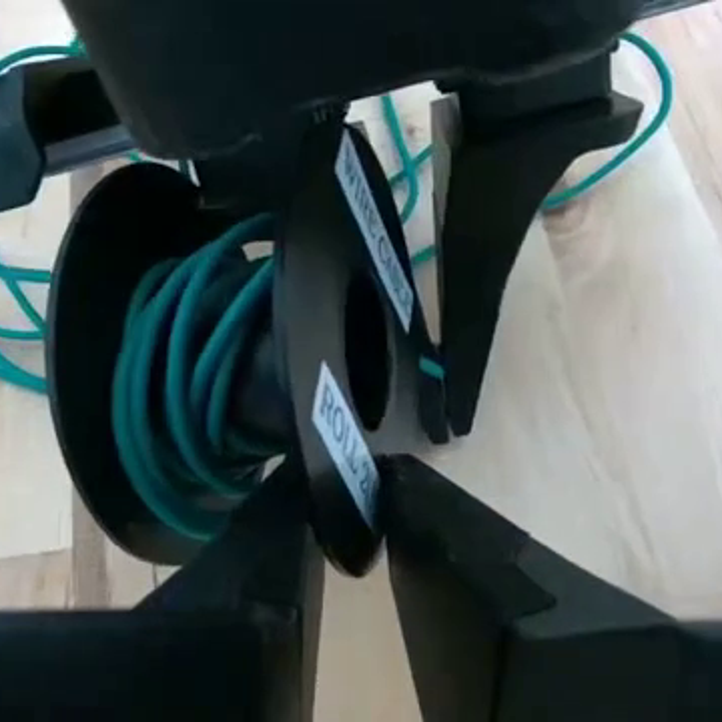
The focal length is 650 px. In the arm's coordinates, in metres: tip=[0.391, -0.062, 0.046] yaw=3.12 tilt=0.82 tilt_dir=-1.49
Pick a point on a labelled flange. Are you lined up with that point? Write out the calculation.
Labelled flange: at (339, 472)
Spot straight below the gripper: (357, 474)
Gap right in the image ≈ -0.002 m
Gap up in the image ≈ -0.006 m
Image right, in the arm's axes = (cos(yaw), sin(yaw)) = (cos(3.12), sin(3.12)) = (-1.000, 0.022)
Image up, in the arm's axes = (-sin(yaw), cos(yaw)) = (-0.022, -1.000)
Move = gap right · image right + gap up · image up = -0.002 · (-1.000, 0.022) + (-0.006) · (-0.022, -1.000) = (0.002, 0.006) m
Goal = tip + move = (0.391, -0.062) + (0.002, 0.006) = (0.393, -0.056) m
Length of the move = √(0.002² + 0.006²) = 0.006 m
Lined up (within 0.02 m)? 0.006 < 0.02, so yes
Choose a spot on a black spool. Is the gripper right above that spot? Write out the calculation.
Black spool: at (317, 331)
Spot straight below the gripper: (357, 474)
Gap right in the image ≈ -0.004 m
Gap up in the image ≈ 0.012 m
Image right, in the arm's axes = (cos(yaw), sin(yaw)) = (cos(3.12), sin(3.12)) = (-1.000, 0.022)
Image up, in the arm's axes = (-sin(yaw), cos(yaw)) = (-0.022, -1.000)
Move = gap right · image right + gap up · image up = -0.004 · (-1.000, 0.022) + 0.012 · (-0.022, -1.000) = (0.004, -0.012) m
Goal = tip + move = (0.391, -0.062) + (0.004, -0.012) = (0.395, -0.074) m
Length of the move = √(0.004² + (-0.012)²) = 0.013 m
Lined up (within 0.02 m)? 0.013 < 0.02, so yes
